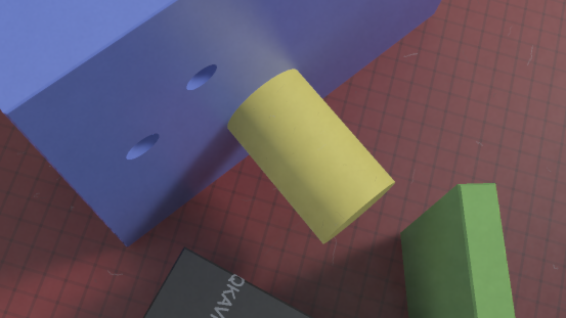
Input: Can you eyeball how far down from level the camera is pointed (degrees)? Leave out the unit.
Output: 74
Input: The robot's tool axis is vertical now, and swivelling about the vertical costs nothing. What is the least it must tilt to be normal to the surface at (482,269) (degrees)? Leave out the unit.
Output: 0
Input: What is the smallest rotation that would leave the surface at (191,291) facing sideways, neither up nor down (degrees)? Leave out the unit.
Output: 90
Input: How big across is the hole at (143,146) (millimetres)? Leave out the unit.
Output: 13
